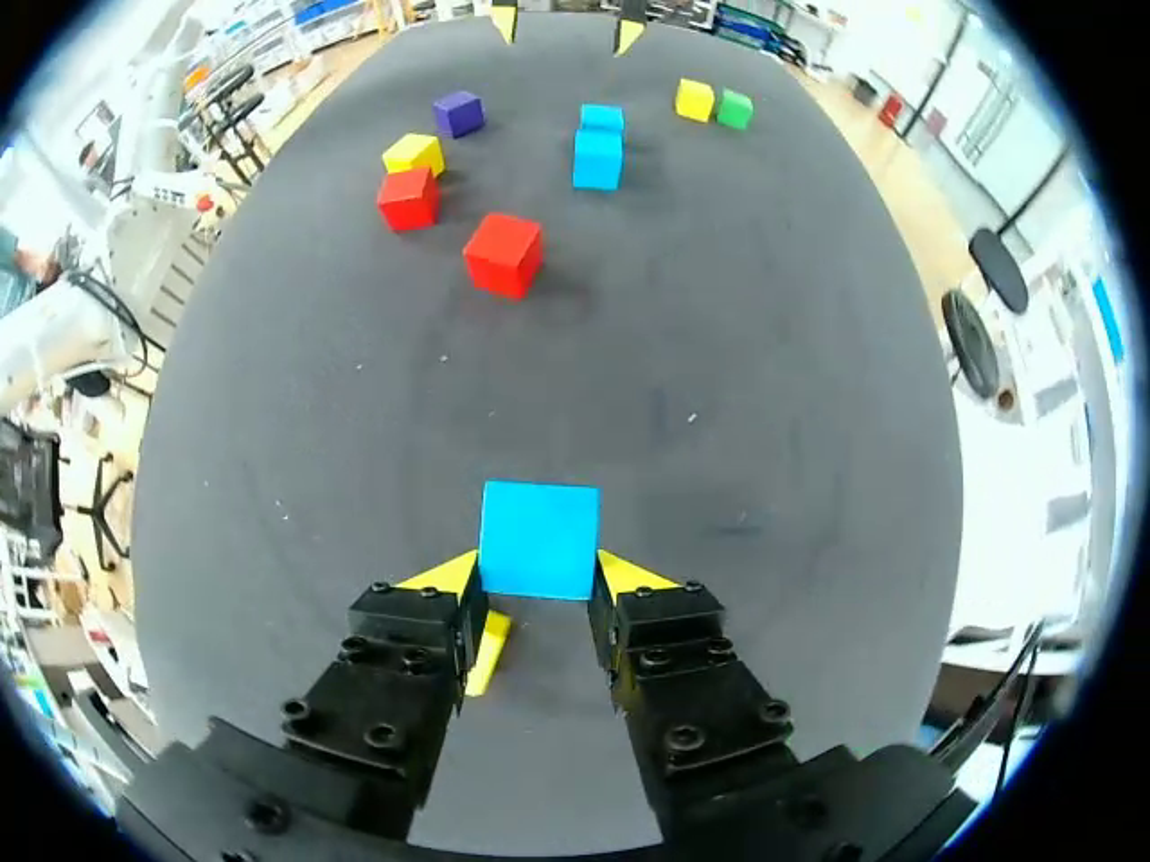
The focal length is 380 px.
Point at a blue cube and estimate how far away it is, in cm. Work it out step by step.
Position in the image: (536, 528)
Edges: (481, 536), (597, 544)
Span in the image = √((597 - 481)² + (544 - 536)²) = 116 px
True span ≈ 2.8 cm
Distance = focal length × true span / span in the image = 380 × 2.8 / 116 = 9.2 cm
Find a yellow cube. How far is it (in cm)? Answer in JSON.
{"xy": [417, 151], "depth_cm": 19.5}
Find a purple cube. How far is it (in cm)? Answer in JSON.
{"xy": [460, 108], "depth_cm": 21.6}
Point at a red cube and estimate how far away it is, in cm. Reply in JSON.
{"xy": [408, 193], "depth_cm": 18.5}
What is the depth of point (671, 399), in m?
0.181
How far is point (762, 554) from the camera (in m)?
0.160
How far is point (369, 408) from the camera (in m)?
0.180
